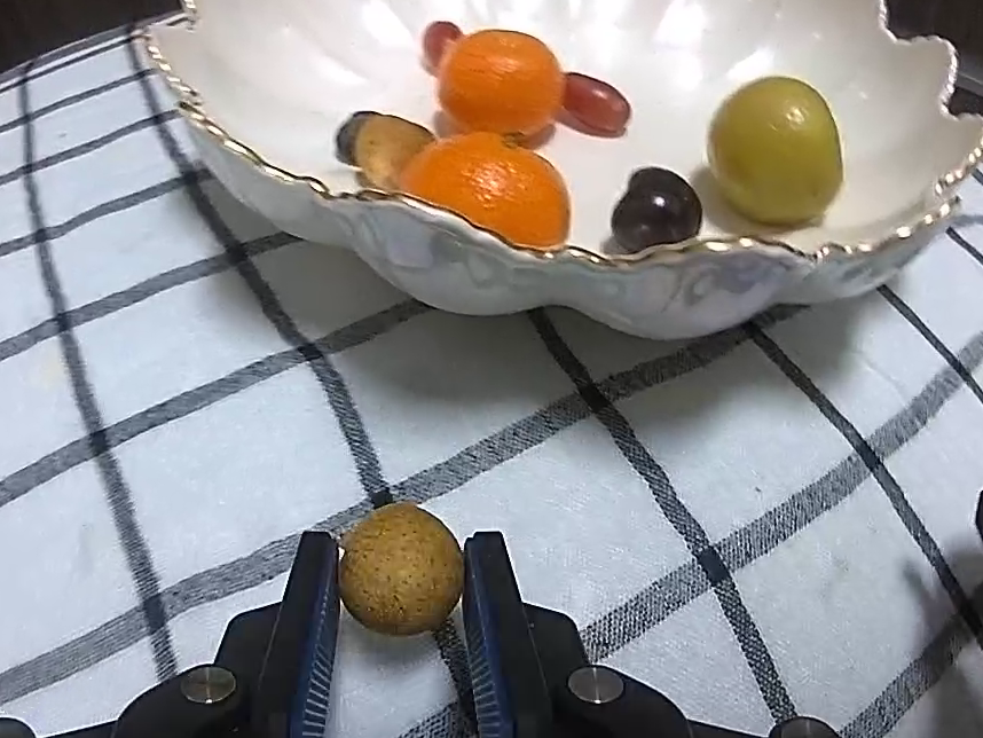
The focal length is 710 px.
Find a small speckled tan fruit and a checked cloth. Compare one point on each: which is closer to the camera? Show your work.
Small speckled tan fruit: pixel (401, 586), depth ≈ 11.1 cm
Checked cloth: pixel (41, 464), depth ≈ 17.4 cm
Comparison: 11.1 < 17.4
Closer to the camera: small speckled tan fruit
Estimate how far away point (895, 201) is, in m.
0.17
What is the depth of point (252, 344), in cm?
19.8
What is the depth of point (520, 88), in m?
0.22
